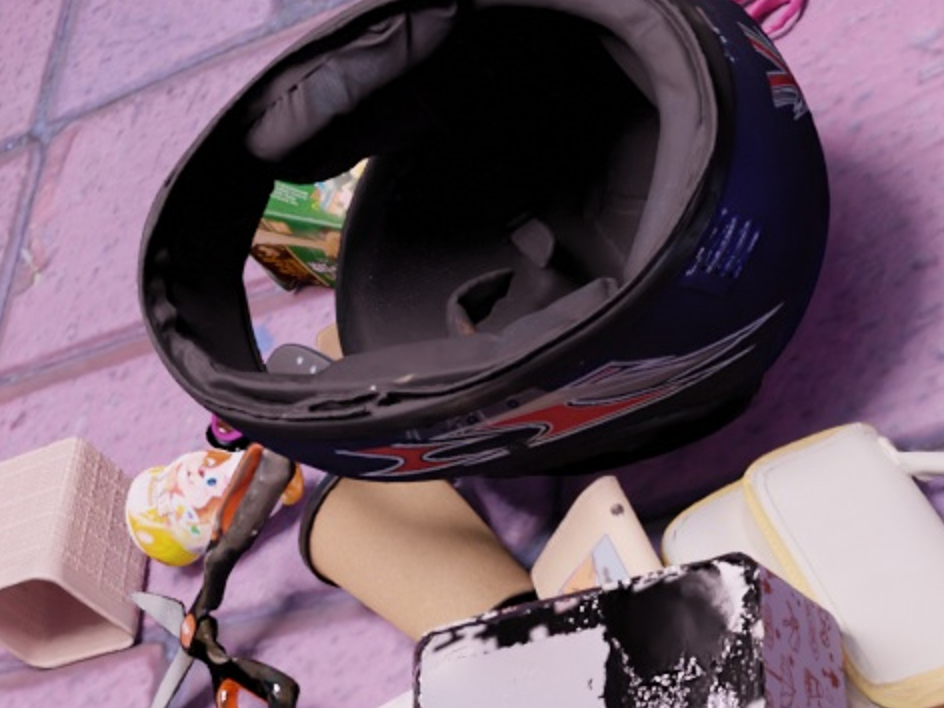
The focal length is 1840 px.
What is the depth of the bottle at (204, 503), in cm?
109.7
